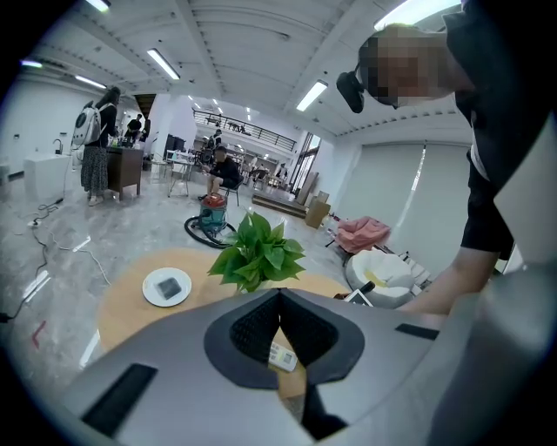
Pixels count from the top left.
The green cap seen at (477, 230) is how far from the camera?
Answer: I can't tell, because I don't see any green cap.
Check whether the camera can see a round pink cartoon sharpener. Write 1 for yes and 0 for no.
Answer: 0
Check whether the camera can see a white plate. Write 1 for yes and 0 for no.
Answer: 1
